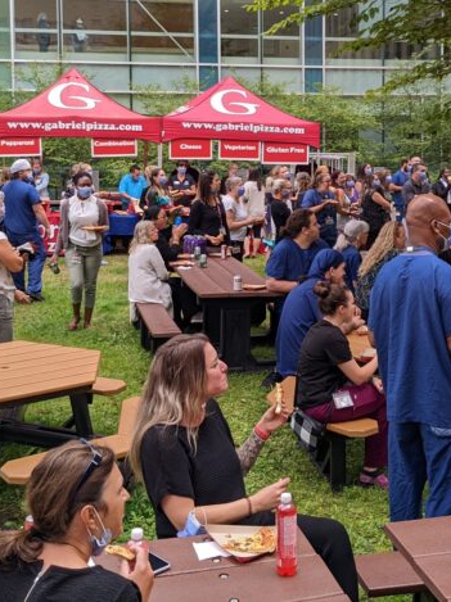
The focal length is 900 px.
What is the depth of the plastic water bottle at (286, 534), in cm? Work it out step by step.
Endpoints: (287, 491), (286, 577)
True size: about 28.0 cm
Size in pixels = sqrt((287 - 286)^2 + (577 - 491)^2) = 86 px
Distance from the camera = focal length * true size / size in pixels = 900 * 28.0 / 86 = 293.0 cm
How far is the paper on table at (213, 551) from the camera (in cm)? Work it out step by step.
Endpoints: (197, 557), (228, 553)
True size: about 11.3 cm
Size in pixels = sqrt((228 - 197)^2 + (557 - 553)^2) = 31 px
Distance from the camera = focal length * true size / size in pixels = 900 * 11.3 / 31 = 328.1 cm
